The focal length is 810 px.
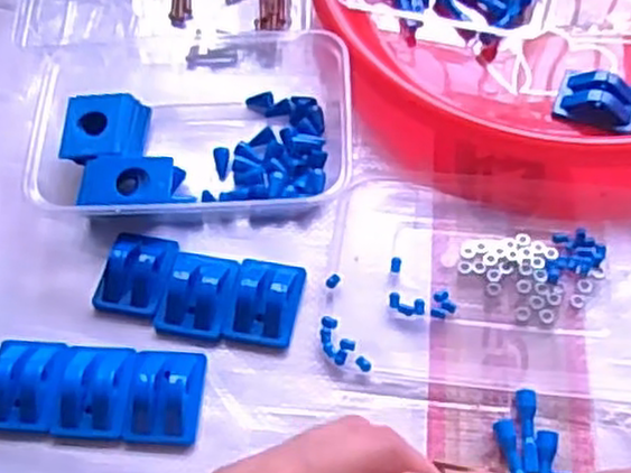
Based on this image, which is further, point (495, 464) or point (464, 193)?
point (464, 193)

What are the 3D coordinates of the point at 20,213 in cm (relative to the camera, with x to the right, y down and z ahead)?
(-16.2, -1.3, 44.8)

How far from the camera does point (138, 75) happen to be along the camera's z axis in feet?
1.649

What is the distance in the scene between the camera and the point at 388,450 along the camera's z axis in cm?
27.3

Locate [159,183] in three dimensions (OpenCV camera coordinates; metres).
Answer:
(-0.081, -0.028, 0.425)

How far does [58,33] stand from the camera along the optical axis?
519 millimetres

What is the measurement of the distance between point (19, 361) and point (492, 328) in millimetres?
228

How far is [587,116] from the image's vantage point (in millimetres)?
453

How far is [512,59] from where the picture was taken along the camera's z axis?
0.482 meters

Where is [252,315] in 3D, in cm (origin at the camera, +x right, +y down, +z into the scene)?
(-3.1, 3.9, 40.1)

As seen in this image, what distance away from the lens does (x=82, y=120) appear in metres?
0.450

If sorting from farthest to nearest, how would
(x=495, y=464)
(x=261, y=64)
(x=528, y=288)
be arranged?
(x=261, y=64) > (x=528, y=288) > (x=495, y=464)

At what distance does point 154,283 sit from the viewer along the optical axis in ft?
1.339

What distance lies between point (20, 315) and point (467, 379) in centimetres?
22.5

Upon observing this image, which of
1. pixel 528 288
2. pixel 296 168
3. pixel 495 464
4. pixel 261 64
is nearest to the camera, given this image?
pixel 495 464

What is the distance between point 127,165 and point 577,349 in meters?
0.248

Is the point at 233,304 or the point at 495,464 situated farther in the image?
the point at 233,304

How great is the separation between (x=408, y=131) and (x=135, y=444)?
22.0cm

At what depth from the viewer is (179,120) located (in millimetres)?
480

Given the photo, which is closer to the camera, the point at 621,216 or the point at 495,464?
the point at 495,464

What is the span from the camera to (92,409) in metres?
0.378

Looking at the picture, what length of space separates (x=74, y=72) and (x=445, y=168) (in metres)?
0.235

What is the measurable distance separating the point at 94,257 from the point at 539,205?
238mm
